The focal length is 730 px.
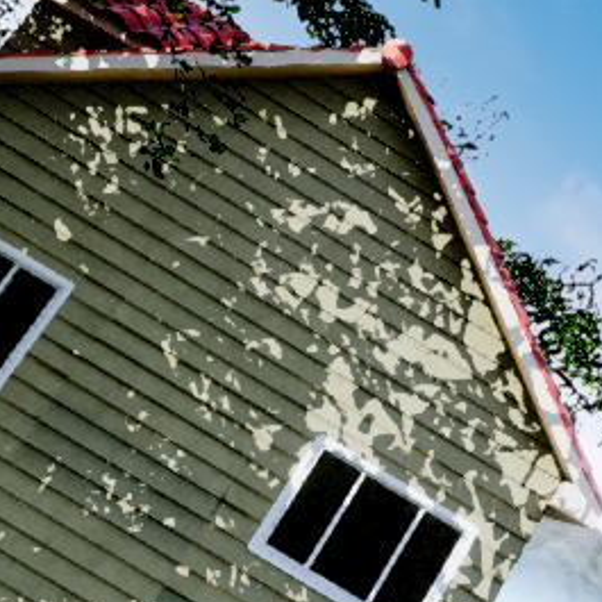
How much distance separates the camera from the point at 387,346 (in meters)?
7.94

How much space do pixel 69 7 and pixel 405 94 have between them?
4.06 meters

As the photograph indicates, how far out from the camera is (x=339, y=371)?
26.1 feet

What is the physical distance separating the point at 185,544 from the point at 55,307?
2831 mm

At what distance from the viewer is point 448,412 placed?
25.3 feet

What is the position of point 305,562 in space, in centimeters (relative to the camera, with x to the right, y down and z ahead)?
(6, 275, 757)

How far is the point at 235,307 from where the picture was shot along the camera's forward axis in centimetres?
824

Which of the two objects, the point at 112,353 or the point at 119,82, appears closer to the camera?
the point at 112,353

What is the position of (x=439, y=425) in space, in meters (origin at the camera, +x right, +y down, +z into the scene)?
(1.50, 1.36, 7.68)

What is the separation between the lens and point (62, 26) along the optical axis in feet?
32.0

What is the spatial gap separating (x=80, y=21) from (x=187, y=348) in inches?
168

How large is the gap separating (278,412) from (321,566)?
5.55 feet

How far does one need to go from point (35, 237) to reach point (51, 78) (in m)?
1.75

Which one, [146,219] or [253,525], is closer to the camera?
[253,525]

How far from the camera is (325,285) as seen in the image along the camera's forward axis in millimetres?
8195

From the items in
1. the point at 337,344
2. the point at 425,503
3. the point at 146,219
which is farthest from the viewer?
the point at 146,219

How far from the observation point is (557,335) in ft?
99.6

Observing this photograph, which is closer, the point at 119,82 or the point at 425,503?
the point at 425,503

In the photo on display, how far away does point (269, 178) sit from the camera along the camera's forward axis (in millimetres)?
8553

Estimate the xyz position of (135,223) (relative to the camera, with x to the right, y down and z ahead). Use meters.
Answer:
(-1.68, -0.78, 8.61)

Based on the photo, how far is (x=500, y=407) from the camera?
763 centimetres

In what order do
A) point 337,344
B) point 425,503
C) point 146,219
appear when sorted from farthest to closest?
point 146,219
point 337,344
point 425,503

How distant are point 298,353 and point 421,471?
184 cm
